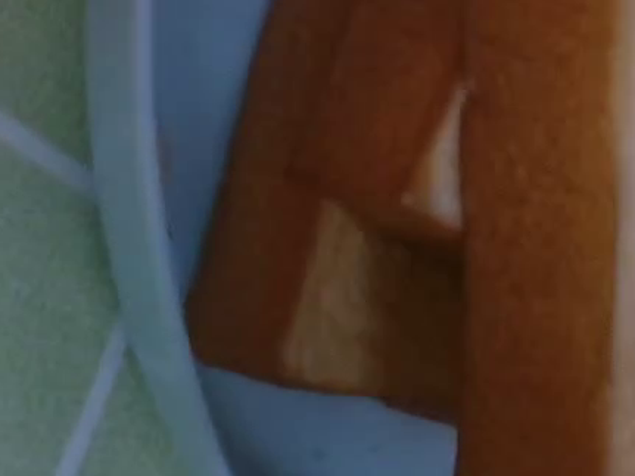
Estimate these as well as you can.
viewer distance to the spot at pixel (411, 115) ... 143 mm
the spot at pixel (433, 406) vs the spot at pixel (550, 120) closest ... the spot at pixel (550, 120)
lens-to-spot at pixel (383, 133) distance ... 145 mm
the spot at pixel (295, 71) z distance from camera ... 156 mm
